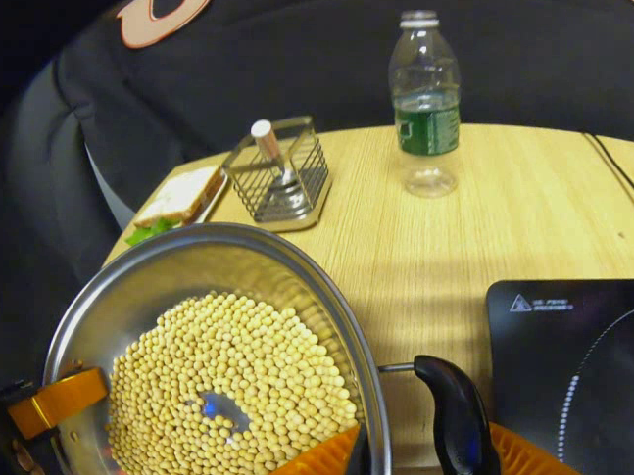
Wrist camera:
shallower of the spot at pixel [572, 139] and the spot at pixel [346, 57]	spot at pixel [572, 139]
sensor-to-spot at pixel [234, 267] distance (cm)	19.8
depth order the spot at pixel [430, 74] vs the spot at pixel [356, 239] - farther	spot at pixel [356, 239]
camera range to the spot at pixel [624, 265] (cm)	15.6
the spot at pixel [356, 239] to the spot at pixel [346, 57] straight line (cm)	35.9
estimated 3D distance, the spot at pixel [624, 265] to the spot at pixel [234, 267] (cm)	29.2
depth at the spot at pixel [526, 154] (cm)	29.6
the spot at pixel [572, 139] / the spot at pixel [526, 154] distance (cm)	11.0
